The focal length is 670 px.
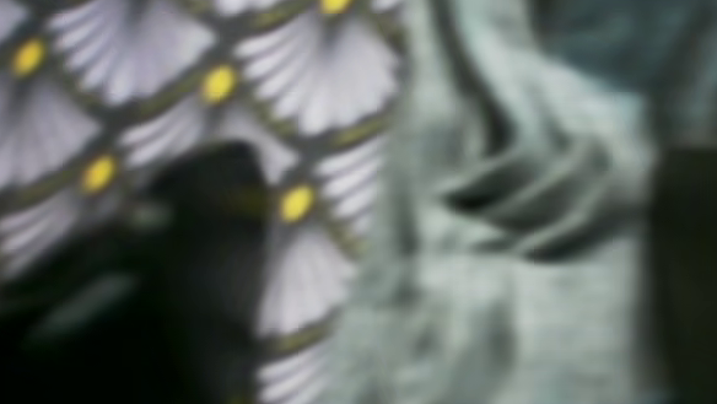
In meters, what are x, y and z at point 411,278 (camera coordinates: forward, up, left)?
(0.099, -0.011, -0.008)

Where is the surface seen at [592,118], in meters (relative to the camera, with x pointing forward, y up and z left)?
(0.096, 0.013, -0.035)

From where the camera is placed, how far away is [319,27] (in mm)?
124

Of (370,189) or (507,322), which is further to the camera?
(370,189)

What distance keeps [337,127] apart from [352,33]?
1.7 centimetres

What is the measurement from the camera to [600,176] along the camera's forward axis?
0.094 m

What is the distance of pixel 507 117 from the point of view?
0.322 ft

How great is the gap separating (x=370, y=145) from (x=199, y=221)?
38 millimetres

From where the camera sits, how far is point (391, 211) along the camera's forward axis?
0.359 ft

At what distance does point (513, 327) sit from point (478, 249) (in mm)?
13

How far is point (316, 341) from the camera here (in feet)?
0.342

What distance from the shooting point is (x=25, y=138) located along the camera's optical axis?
0.439 ft

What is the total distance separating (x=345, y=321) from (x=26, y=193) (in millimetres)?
68

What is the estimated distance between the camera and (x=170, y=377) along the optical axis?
8.7 centimetres

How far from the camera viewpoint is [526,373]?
0.092 meters

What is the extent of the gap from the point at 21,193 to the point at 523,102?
0.093 meters

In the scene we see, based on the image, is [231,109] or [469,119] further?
[231,109]

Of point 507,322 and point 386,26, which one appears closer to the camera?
point 507,322

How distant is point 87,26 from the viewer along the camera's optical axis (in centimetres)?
13.3

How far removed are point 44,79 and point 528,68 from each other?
89 mm

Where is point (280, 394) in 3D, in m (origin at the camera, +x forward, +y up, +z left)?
(0.105, -0.030, 0.012)
